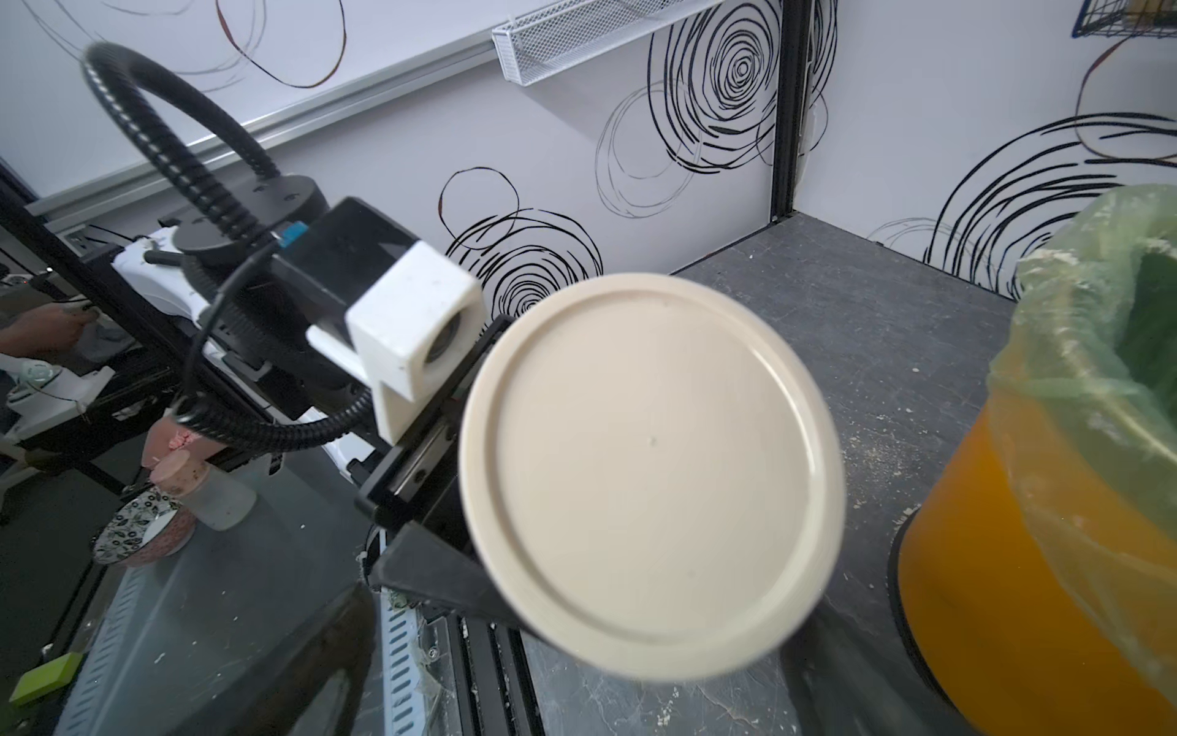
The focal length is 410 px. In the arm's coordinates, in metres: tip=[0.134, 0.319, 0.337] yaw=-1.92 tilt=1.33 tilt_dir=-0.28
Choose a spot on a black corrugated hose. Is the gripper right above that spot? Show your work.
Black corrugated hose: at (120, 72)
Spot straight below the gripper: (579, 600)
Offset right in the picture ≈ -0.095 m
Offset up in the picture ≈ 0.088 m
Picture right, in the arm's axes = (cos(yaw), sin(yaw)) = (cos(-1.92), sin(-1.92)) = (-0.342, -0.940)
Picture up, in the arm's axes = (-sin(yaw), cos(yaw)) = (0.940, -0.342)
Move = offset right × picture right + offset up × picture up = -0.095 × (-0.342, -0.940) + 0.088 × (0.940, -0.342) = (0.115, 0.059) m
Goal = tip + move = (0.134, 0.319) + (0.115, 0.059) = (0.249, 0.378) m
Length of the move = √(0.115² + 0.059²) = 0.129 m
Lined up (within 0.02 m)? 0.129 ≥ 0.02, so no
